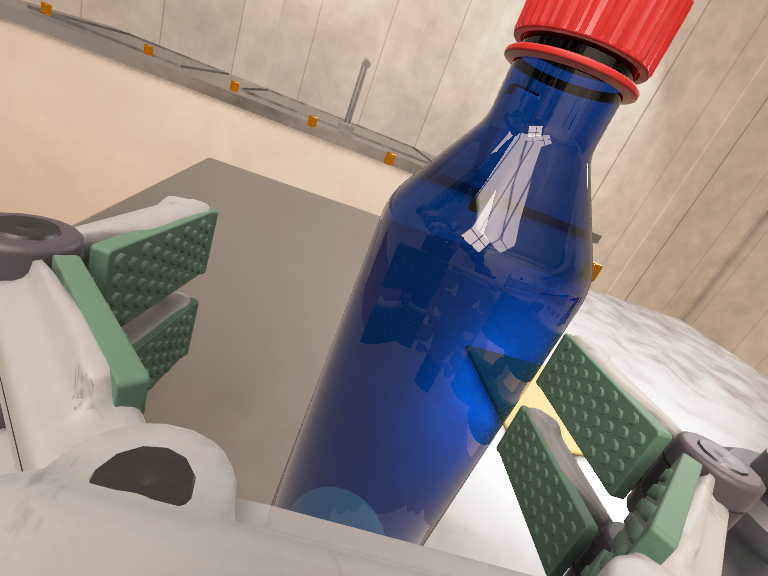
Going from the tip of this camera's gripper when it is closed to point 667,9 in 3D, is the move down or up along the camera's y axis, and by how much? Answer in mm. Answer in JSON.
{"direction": "up", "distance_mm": 77}

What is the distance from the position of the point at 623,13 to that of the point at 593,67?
11mm

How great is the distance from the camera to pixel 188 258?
0.341ft

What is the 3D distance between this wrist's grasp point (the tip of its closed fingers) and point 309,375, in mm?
156

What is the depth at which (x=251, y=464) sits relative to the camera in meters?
0.196

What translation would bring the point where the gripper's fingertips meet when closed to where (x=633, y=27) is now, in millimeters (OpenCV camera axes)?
(57, -74, -44)

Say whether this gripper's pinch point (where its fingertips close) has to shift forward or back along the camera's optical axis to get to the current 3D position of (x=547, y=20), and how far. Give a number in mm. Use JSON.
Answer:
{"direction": "back", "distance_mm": 39}

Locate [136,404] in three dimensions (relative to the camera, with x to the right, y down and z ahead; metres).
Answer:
(-0.030, 0.014, 0.047)

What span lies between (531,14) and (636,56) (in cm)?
2.6

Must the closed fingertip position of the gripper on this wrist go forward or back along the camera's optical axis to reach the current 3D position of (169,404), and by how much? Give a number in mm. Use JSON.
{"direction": "forward", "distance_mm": 81}

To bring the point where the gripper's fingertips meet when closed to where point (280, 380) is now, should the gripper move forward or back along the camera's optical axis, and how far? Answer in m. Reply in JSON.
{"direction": "forward", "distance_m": 0.128}

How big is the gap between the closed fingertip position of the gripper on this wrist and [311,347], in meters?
0.182

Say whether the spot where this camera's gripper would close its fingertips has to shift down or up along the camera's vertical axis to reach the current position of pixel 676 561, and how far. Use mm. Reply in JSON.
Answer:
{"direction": "down", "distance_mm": 21}

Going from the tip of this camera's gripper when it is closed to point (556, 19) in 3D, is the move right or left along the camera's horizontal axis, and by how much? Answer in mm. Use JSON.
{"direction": "right", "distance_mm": 42}

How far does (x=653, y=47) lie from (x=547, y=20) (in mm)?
24

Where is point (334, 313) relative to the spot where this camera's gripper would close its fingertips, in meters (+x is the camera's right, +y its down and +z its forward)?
(-0.042, 0.006, 0.230)

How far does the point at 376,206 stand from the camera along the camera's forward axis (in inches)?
63.40

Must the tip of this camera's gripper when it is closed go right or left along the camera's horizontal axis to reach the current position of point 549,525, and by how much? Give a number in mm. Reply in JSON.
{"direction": "right", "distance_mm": 48}

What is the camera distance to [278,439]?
21.5 centimetres

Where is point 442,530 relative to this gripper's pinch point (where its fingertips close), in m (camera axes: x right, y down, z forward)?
(0.034, 0.108, 0.075)
